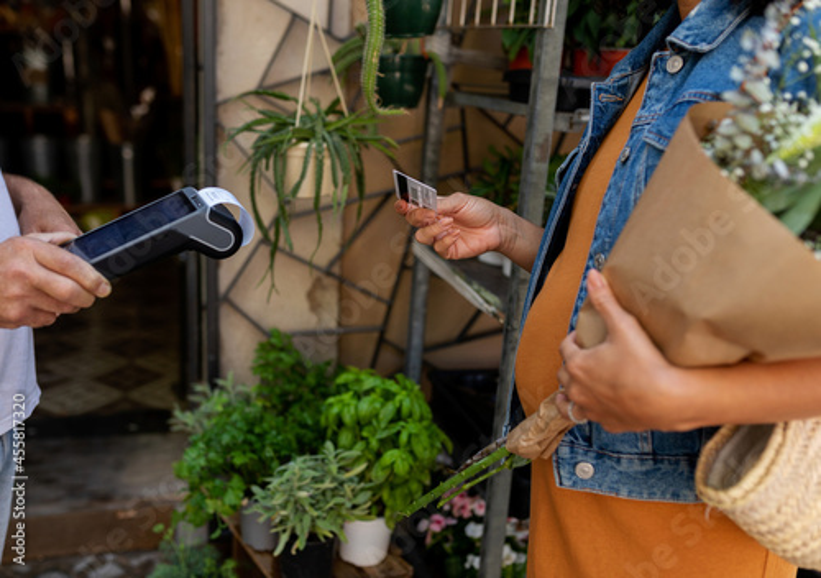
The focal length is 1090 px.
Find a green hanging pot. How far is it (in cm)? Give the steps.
Position in the image: (401, 79)
Edge pixels: (393, 105), (409, 55)
Size in the image = √((409 - 393)² + (105 - 55)²) = 52 px
Physical size ≈ 10.9 cm
Distance = focal length × physical size / size in the image = 1090 × 10.9 / 52 = 228.5 cm
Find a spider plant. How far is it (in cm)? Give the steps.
Position in the image: (319, 150)
Edge pixels: (253, 211), (370, 110)
Size in the image = √((370 - 253)² + (211 - 110)²) = 155 px
Physical size ≈ 30.2 cm
Distance = focal length × physical size / size in the image = 1090 × 30.2 / 155 = 212.4 cm
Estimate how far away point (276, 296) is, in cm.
254.8
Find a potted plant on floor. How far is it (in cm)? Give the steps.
Position in the image: (250, 432)
Edge pixels: (192, 522), (301, 353)
Size in the image = √((301 - 192)² + (522 - 353)²) = 201 px
Physical size ≈ 41.2 cm
Distance = focal length × physical size / size in the image = 1090 × 41.2 / 201 = 223.4 cm
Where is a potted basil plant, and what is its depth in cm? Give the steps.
Position in the image: (385, 444)
Edge pixels: (371, 370), (386, 554)
Size in the image = √((386 - 371)² + (554 - 370)²) = 185 px
Physical size ≈ 36.4 cm
Distance = focal length × physical size / size in the image = 1090 × 36.4 / 185 = 214.5 cm
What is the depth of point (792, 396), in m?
1.286
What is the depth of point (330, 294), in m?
2.568
